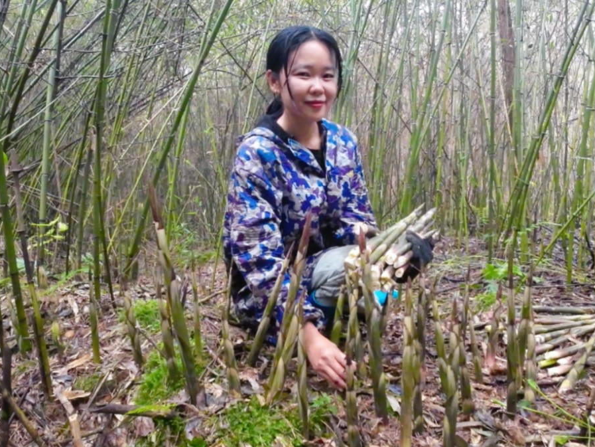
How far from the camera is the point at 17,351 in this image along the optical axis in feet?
4.85

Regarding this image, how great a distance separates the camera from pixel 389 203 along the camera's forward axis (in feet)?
10.8

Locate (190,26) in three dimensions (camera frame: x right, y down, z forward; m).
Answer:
(-0.55, -1.00, 3.01)

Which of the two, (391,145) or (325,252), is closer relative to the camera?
(325,252)

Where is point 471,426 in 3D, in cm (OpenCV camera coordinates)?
(33, 38, 109)

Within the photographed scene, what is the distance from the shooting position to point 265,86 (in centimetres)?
329

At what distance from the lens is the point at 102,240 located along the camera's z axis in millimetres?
1479

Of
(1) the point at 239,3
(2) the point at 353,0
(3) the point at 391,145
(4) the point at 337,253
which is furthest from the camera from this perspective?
(1) the point at 239,3

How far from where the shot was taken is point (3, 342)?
3.32 feet

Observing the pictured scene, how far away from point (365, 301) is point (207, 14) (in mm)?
2711

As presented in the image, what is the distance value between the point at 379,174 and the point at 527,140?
4.17ft

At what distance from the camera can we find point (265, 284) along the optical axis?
132 centimetres

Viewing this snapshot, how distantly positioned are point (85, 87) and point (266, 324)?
161 cm

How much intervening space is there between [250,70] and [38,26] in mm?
1465

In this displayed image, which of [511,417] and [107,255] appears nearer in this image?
[511,417]

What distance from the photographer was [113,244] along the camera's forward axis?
7.19 ft

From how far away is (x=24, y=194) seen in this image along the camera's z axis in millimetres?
2519

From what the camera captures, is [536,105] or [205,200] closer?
[536,105]

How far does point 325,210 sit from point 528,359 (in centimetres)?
70

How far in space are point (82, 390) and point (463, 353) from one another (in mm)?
834

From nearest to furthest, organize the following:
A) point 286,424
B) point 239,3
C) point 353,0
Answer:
point 286,424 → point 353,0 → point 239,3

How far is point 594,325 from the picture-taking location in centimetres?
144

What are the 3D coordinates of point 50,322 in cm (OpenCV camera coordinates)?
(-71, 28, 172)
